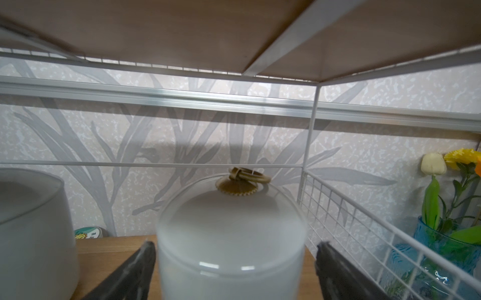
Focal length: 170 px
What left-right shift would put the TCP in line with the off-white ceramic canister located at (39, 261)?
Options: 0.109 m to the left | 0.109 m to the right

0.109 m to the left

